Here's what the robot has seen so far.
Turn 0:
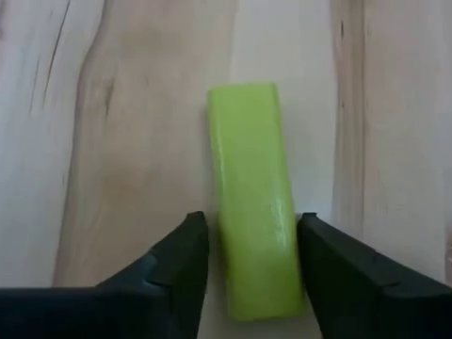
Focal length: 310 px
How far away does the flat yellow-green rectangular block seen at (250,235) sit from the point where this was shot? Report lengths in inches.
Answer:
Estimated at 3.4 inches.
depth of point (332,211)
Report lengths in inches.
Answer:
The camera is 3.8 inches from point (332,211).
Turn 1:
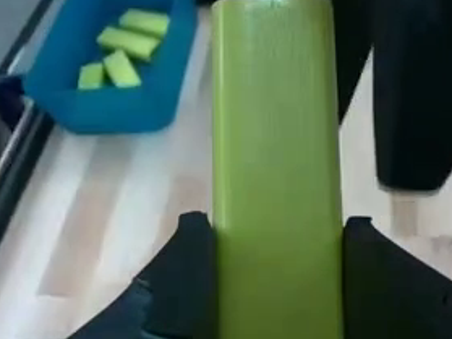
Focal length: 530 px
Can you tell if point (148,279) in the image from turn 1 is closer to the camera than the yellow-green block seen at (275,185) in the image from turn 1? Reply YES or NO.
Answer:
YES
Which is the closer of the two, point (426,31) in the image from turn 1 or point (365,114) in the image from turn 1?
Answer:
The nearer one is point (426,31) in the image from turn 1.
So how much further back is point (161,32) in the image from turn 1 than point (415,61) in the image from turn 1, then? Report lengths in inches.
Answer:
18.4 inches, approximately.
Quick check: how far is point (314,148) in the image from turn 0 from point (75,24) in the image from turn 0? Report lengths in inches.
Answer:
3.5 inches
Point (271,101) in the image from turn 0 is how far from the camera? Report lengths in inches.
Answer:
It's 3.7 inches away.
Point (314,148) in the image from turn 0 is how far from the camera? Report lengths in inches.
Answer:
Maybe 3.9 inches.
